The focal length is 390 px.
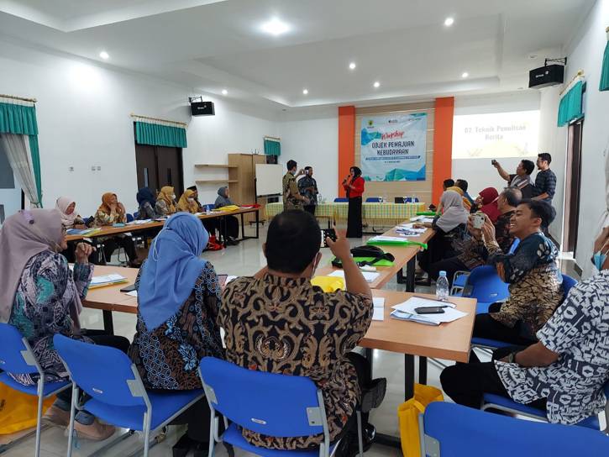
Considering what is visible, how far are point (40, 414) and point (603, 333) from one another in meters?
2.26

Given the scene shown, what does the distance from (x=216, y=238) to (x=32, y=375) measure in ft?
19.8

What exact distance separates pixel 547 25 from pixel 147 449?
275 inches

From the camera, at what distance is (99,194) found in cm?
703

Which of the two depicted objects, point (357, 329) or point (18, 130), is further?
point (18, 130)

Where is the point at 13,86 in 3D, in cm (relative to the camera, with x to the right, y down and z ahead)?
(-417, -202, 562)

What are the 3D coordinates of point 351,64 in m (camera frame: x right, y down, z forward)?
(0.95, -3.33, 7.97)

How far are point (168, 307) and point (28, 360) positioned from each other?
0.71 meters

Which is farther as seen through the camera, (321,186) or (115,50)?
(321,186)

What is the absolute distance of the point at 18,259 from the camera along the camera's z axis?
1.77m

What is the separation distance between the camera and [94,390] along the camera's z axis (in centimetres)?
152

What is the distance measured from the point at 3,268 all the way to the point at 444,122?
1063 cm

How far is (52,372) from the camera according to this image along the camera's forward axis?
180 centimetres

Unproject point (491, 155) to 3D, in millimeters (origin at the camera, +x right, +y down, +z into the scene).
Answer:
(4964, -1925, 10414)

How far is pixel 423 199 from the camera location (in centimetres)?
1105

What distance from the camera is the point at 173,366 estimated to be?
162cm

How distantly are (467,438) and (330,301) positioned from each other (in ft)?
1.64

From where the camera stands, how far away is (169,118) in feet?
27.8

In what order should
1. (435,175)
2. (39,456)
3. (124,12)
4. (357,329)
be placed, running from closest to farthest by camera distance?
(357,329)
(39,456)
(124,12)
(435,175)

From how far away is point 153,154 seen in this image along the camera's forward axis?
819 centimetres

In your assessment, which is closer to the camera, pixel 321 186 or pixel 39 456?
pixel 39 456

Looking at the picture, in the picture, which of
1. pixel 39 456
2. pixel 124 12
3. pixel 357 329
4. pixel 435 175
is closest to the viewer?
pixel 357 329

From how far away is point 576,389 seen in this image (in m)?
1.32
